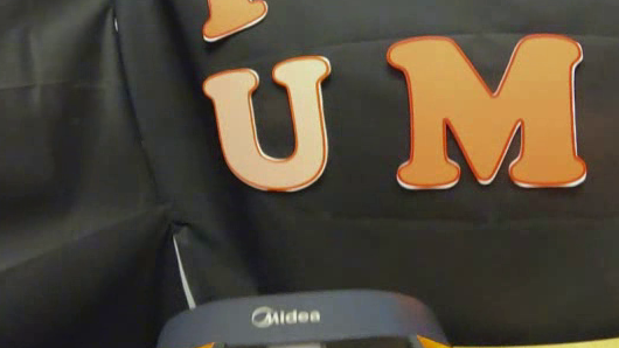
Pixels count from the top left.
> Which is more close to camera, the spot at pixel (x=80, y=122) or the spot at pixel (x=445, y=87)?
spot at pixel (x=445, y=87)
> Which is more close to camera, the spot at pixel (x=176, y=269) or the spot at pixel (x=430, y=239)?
spot at pixel (x=430, y=239)
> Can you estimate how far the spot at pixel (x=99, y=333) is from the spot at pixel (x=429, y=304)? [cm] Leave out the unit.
75.8
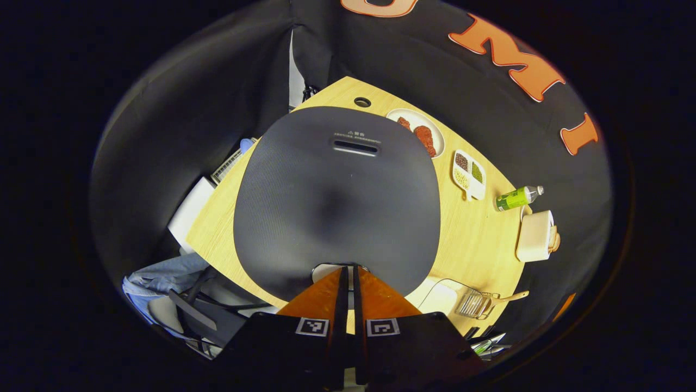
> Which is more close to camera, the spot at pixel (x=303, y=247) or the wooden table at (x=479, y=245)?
spot at pixel (x=303, y=247)
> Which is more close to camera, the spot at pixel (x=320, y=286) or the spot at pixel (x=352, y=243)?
spot at pixel (x=320, y=286)
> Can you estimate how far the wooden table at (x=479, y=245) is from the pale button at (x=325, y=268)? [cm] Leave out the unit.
53.6
